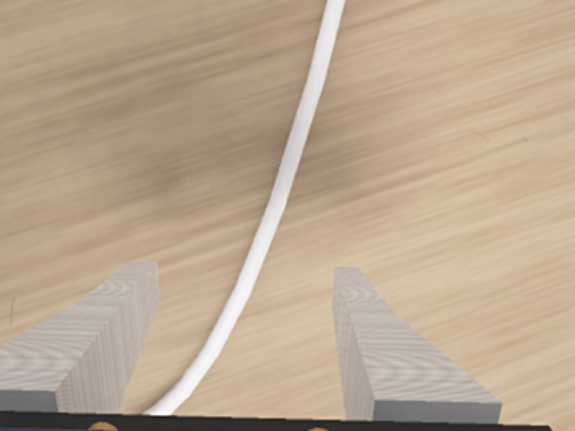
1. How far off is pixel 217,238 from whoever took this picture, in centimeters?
17.5 cm
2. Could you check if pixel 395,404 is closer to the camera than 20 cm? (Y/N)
Y
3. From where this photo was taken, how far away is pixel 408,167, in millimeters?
179 mm
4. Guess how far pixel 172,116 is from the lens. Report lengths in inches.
6.5 in
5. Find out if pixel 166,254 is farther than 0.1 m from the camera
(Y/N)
Y
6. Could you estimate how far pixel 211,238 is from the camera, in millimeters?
175 mm
